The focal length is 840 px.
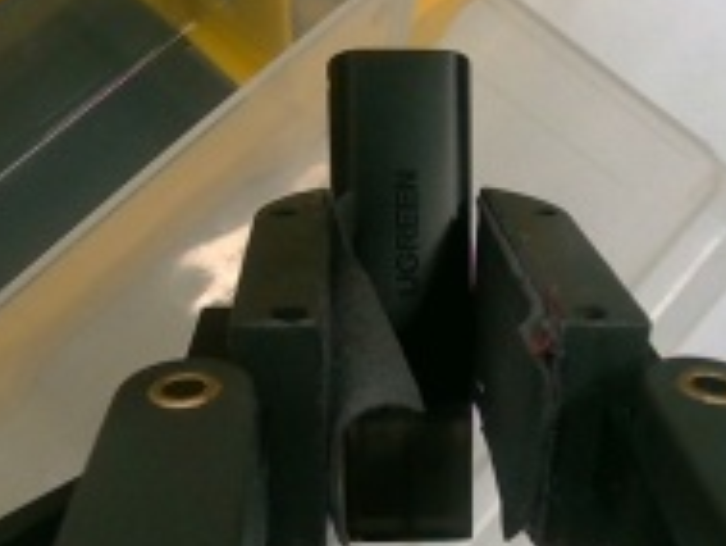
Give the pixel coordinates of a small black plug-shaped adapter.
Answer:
[405, 201]

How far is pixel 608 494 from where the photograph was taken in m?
0.086

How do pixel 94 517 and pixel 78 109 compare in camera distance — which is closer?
pixel 94 517

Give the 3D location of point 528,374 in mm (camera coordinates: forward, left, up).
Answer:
(89, -18, -11)

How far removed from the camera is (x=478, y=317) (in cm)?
10.7

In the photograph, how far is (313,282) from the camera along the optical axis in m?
0.090

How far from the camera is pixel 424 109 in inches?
4.09

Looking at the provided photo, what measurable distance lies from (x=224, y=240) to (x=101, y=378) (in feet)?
0.165

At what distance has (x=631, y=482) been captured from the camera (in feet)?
0.268

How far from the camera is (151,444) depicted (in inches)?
2.74

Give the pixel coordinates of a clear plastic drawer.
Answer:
(612, 167)

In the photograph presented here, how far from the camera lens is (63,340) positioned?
8.66 inches

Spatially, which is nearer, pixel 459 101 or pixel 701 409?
pixel 701 409

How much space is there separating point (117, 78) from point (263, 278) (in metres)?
0.172

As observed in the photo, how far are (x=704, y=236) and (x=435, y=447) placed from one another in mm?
61

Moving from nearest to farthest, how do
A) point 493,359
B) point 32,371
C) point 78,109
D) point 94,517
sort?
point 94,517
point 493,359
point 32,371
point 78,109

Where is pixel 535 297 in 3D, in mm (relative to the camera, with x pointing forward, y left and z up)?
(88, -18, -3)

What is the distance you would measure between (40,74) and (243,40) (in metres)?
0.057

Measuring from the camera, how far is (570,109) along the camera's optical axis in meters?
0.256
